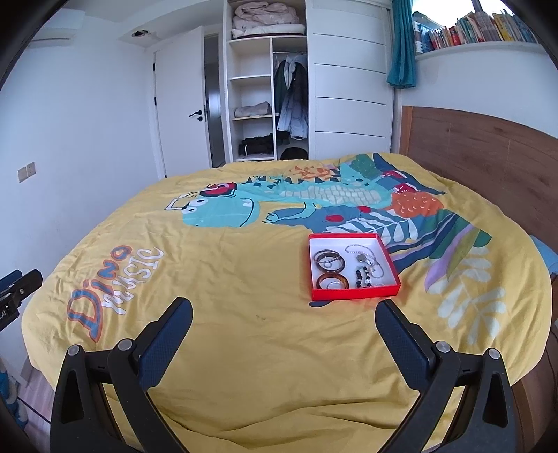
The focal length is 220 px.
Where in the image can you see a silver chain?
(363, 251)

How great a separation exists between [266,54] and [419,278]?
7.464ft

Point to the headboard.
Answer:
(488, 146)

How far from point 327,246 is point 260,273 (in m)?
0.205

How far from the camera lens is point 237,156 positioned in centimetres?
181.4

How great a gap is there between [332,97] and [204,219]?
54.99 inches

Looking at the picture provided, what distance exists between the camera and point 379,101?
1.399 meters

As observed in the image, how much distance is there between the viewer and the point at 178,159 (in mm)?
2090

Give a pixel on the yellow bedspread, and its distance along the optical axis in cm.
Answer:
(244, 279), 50.4 cm

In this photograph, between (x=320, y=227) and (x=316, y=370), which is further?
(x=320, y=227)

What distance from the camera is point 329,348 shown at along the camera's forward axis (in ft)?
1.111

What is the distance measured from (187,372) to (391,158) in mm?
1291

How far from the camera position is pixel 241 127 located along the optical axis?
185.0 centimetres

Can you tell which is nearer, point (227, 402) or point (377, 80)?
point (227, 402)

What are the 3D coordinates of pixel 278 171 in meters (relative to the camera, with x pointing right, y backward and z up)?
(-0.031, -1.201, 0.380)

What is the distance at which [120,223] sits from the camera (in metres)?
0.793

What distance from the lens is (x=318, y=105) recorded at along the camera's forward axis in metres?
1.447

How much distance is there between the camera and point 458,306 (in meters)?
0.350

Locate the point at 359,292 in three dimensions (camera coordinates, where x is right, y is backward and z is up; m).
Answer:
(0.159, -0.426, -0.115)

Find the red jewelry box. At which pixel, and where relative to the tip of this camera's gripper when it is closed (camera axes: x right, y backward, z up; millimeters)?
[354,267], offset (176, -391, -37)

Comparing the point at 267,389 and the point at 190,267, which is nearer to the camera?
the point at 267,389
